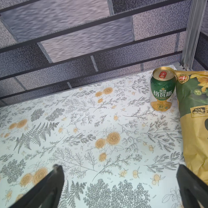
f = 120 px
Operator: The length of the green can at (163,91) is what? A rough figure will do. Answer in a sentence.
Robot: It comes to about 5 inches.
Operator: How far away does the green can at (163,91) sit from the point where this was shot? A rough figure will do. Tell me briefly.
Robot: 12 inches or so.
